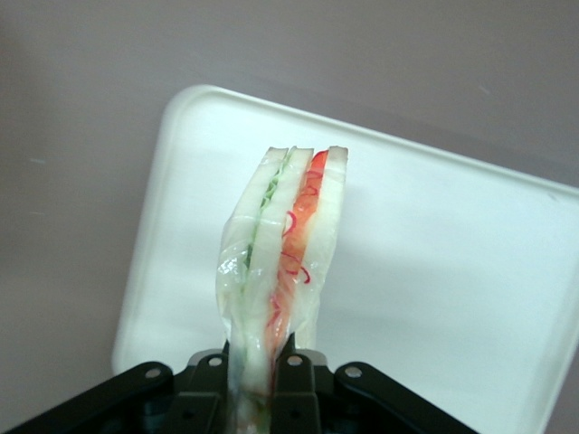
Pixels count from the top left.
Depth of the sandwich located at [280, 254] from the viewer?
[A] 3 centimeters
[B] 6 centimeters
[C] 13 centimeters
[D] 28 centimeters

C

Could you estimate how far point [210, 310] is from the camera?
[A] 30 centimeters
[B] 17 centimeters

A

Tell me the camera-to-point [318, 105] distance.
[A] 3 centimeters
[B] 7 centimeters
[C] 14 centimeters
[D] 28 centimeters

D

